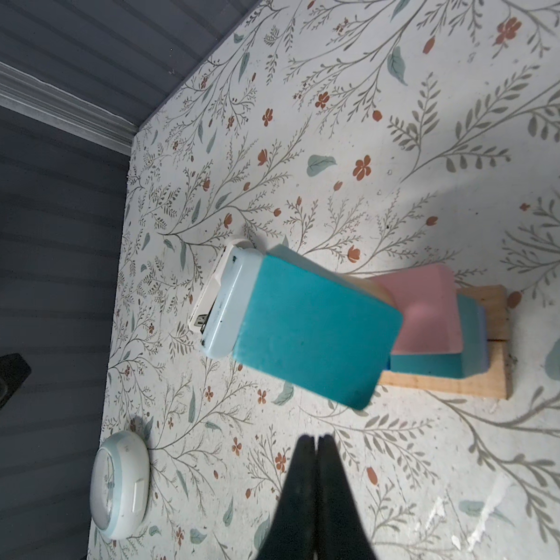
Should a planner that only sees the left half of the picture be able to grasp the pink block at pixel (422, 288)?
no

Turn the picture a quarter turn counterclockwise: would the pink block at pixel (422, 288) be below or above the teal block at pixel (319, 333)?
above

